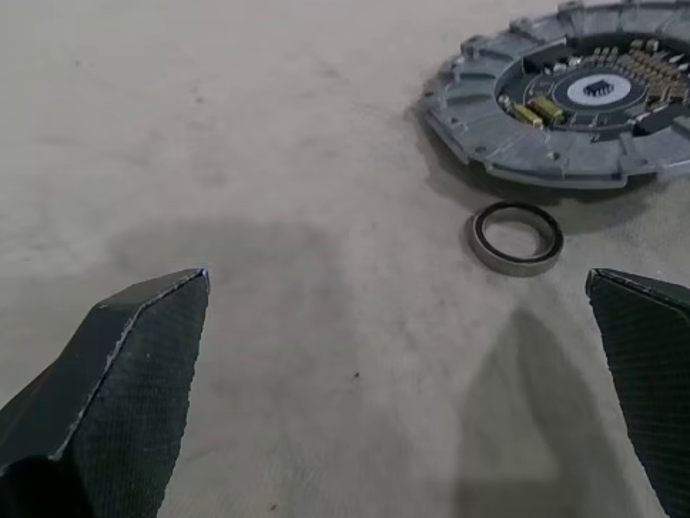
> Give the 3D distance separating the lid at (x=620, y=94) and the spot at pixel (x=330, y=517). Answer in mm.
Roughly 124 mm.
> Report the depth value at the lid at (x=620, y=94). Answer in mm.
Roughly 143 mm.
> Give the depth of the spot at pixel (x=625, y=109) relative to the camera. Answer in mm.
Roughly 138 mm.
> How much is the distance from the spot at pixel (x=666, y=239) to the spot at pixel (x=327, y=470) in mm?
Roughly 94 mm.
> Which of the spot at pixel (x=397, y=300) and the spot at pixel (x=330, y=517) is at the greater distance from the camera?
The spot at pixel (x=397, y=300).
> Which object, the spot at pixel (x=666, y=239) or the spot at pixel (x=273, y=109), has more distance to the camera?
The spot at pixel (x=273, y=109).
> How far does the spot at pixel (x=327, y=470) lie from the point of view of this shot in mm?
Roughly 98 mm.
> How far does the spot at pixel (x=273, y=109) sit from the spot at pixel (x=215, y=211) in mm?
Roughly 45 mm.
